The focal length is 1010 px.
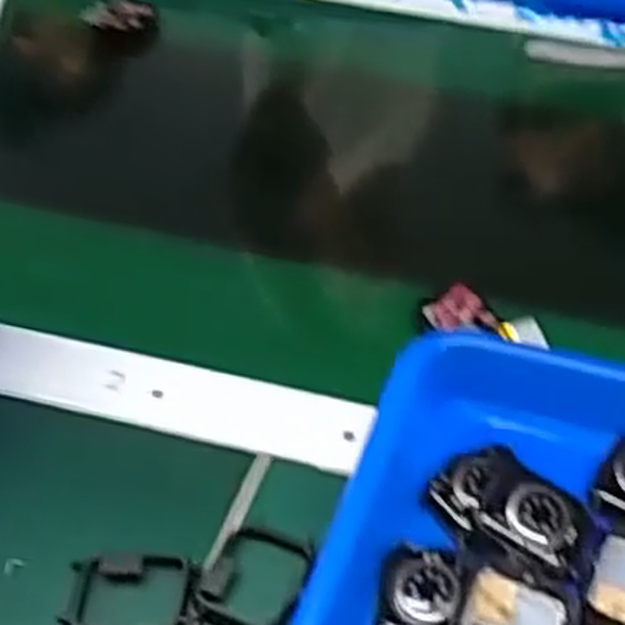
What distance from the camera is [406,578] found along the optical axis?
0.362 metres

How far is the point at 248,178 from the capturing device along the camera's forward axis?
4.575ft

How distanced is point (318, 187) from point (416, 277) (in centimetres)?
26.0

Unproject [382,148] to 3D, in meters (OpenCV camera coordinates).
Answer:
(0.114, -0.268, 1.651)

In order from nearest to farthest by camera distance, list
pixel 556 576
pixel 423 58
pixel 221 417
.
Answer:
pixel 556 576 → pixel 221 417 → pixel 423 58

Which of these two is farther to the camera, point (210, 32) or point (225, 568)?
point (210, 32)

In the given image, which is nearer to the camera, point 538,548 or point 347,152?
point 538,548

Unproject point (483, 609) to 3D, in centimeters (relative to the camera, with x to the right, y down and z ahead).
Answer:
(6.1, 10.6, 35.6)

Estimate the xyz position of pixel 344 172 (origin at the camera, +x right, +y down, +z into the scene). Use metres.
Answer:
(0.054, -0.229, 1.662)

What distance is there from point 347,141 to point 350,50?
0.164m

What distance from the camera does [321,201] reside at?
1.686m

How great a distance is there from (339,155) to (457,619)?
52.45 inches

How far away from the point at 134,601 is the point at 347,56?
1221mm

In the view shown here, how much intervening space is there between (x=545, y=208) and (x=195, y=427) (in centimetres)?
98.7

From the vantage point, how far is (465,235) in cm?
177.5

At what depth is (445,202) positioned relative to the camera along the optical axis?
1734mm

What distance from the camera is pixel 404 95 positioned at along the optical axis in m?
1.583

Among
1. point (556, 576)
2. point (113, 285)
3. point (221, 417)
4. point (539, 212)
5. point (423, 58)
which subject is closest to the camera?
point (556, 576)

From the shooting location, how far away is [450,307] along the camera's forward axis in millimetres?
498

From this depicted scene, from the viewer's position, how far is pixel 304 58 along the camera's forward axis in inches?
58.69

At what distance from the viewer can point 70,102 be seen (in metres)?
1.585

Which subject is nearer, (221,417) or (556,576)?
(556,576)

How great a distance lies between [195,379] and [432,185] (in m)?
1.275
